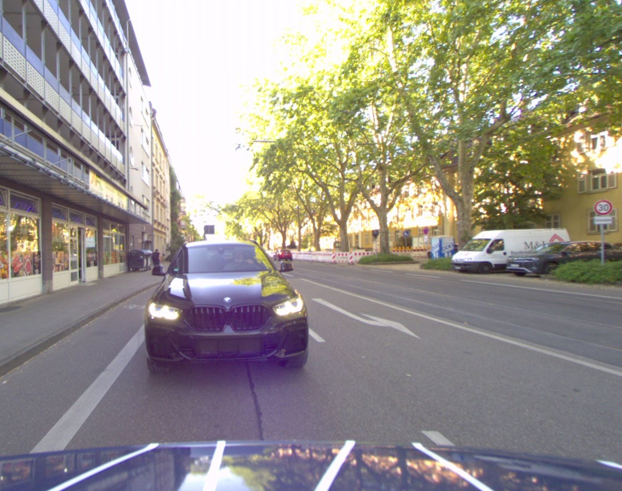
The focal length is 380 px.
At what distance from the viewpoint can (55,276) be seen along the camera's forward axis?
11141 mm

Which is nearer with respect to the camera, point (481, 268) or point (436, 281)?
point (436, 281)

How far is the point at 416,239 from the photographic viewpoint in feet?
158

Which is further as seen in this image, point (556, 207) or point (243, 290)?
point (556, 207)

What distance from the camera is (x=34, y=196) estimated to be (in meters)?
9.56

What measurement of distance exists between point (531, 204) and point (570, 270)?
21.5 m

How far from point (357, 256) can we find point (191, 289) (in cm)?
3947

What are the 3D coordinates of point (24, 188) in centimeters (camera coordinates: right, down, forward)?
(-754, -153, 858)

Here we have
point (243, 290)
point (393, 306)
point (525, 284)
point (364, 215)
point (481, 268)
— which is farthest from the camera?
point (364, 215)

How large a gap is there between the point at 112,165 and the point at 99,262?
19.4ft

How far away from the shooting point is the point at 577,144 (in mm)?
33993

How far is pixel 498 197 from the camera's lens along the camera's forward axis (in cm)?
3543

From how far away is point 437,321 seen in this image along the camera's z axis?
29.3 feet

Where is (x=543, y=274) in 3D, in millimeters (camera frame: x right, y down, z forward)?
(9808, 1323, 19995)

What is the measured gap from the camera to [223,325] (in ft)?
12.5

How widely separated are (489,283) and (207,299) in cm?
1610

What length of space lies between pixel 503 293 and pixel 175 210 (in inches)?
1939

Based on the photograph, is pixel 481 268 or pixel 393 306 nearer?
pixel 393 306

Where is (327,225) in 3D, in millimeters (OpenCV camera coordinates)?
(2069, -3908, 79214)

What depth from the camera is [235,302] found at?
4.28 meters

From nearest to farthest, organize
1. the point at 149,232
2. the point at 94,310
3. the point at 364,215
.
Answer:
the point at 94,310
the point at 149,232
the point at 364,215

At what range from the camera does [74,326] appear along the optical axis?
23.1 ft

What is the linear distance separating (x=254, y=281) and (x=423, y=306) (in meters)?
6.69
